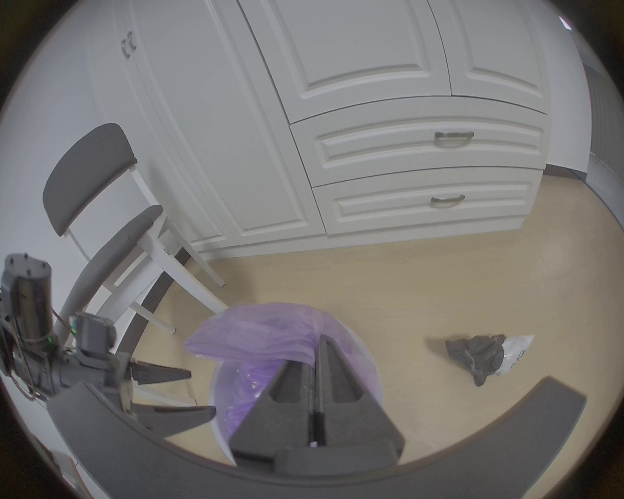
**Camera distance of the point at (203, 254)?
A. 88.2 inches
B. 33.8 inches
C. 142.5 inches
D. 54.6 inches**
B

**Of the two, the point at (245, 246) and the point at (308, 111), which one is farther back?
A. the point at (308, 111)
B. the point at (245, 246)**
B

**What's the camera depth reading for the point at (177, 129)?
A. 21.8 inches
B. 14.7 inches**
B

